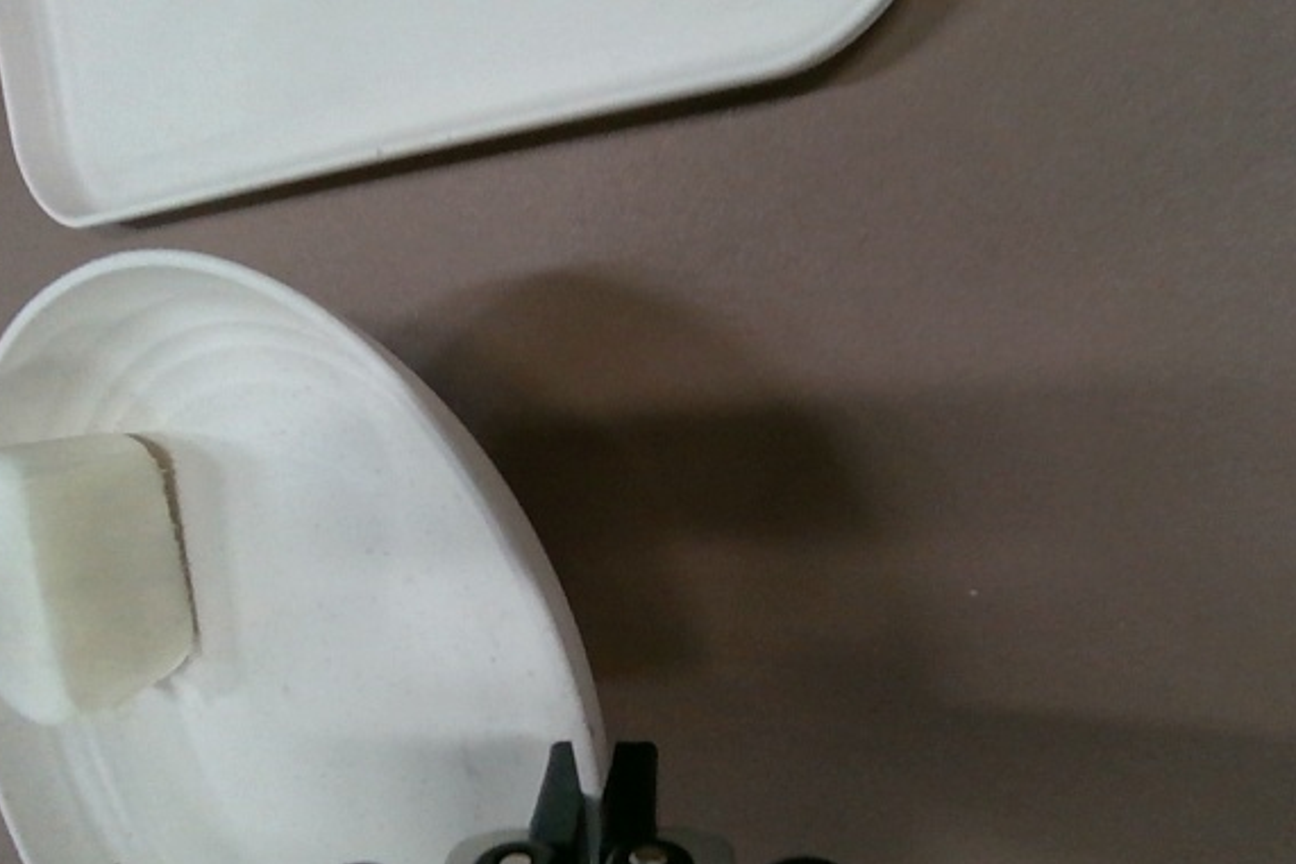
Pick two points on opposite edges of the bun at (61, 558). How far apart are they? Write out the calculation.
True size ≈ 6.3 cm
Opposite edges: (34, 444), (98, 710)
Size in pixels = √((98 − 34)² + (710 − 444)²) = 274 px
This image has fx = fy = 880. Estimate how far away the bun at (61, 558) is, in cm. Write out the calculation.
Depth = focal length × true size / size in pixels = 880 × 6.3 / 274 = 20.2 cm
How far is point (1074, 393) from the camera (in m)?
0.157
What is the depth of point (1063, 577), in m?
0.162
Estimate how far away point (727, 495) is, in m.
0.192
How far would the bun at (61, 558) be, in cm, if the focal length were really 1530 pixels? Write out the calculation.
Depth = focal length × true size / size in pixels = 1530 × 6.3 / 274 = 35.2 cm
